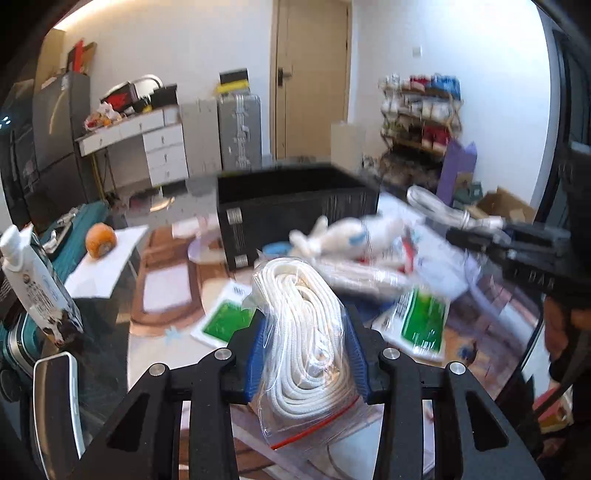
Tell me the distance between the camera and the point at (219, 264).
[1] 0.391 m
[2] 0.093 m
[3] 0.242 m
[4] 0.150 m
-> [3] 0.242 m
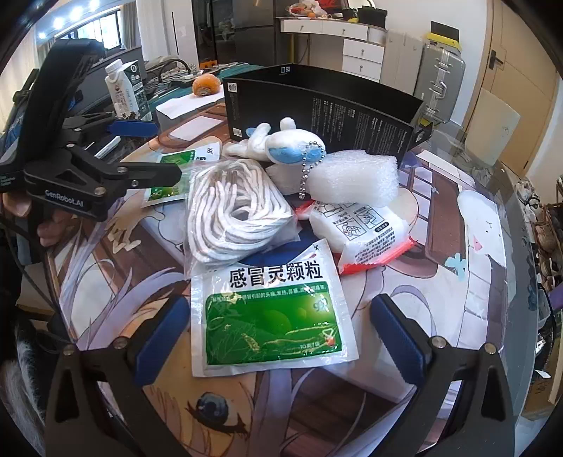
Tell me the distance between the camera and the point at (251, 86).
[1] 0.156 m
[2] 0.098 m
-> [1] 0.156 m
